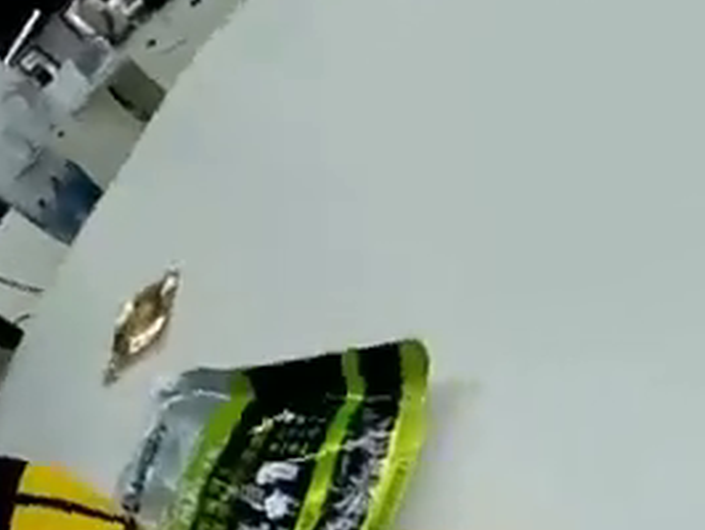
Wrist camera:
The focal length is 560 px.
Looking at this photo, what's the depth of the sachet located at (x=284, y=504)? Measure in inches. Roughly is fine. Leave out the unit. 6
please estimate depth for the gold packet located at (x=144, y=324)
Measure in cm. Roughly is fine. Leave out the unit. 31
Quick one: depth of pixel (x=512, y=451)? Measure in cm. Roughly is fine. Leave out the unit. 12
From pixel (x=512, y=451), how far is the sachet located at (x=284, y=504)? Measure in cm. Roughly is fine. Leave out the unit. 7
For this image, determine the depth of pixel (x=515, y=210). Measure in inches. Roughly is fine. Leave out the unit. 7
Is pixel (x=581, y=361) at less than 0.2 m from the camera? yes
